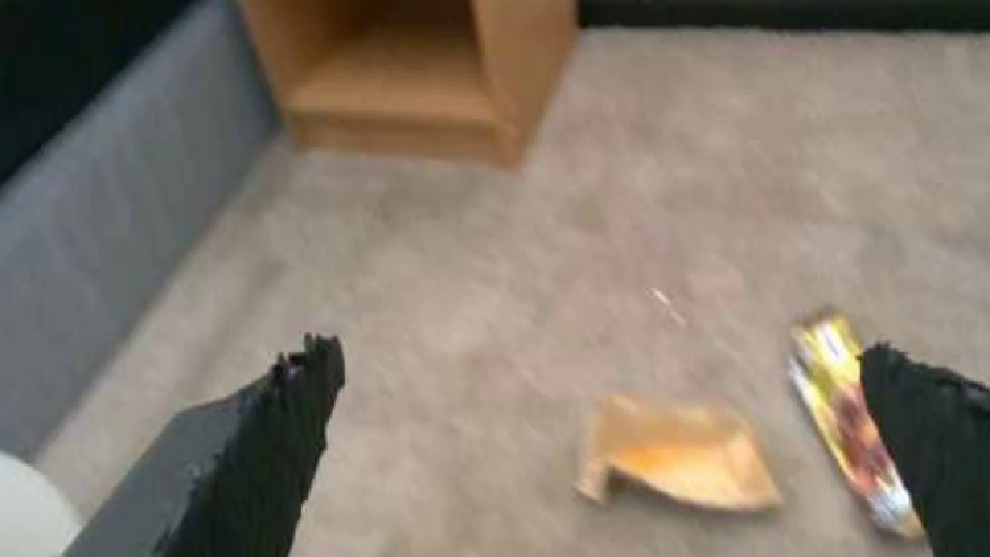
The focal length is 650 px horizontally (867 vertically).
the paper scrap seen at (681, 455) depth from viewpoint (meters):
0.577
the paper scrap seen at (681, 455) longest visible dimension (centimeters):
16.2
